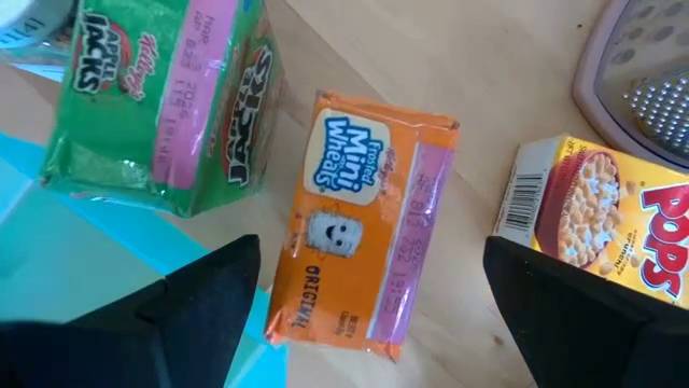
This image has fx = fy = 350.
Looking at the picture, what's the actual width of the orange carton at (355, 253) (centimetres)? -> Roughly 3.7 cm.
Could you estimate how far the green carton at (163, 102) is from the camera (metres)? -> Roughly 0.086 m.
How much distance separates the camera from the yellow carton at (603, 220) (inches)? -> Roughly 7.0 in.
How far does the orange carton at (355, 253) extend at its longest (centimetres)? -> Roughly 6.5 cm.
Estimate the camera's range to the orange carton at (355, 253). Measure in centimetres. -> Roughly 9.1 cm.
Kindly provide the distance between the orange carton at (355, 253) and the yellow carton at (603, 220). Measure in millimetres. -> Roughly 157 mm.
